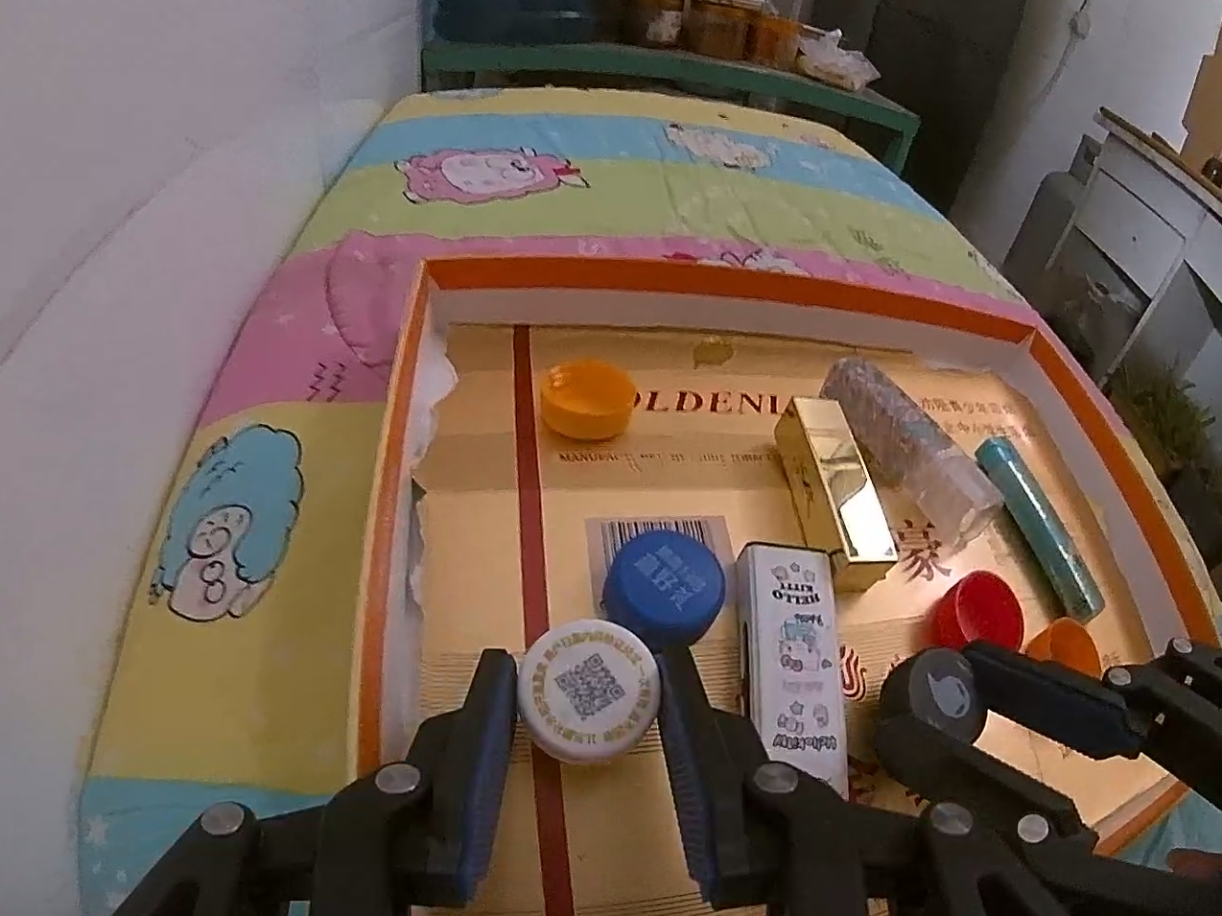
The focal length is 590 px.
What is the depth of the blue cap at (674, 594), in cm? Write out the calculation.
True size ~ 2.9 cm
Opposite edges: (615, 555), (713, 620)
Size in the image = sqrt((713 - 615)**2 + (620 - 555)**2) = 118 px
Distance = focal length * true size / size in the image = 590 * 2.9 / 118 = 14.5 cm
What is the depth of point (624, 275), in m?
0.21
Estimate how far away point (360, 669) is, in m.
0.11
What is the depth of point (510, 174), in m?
0.33
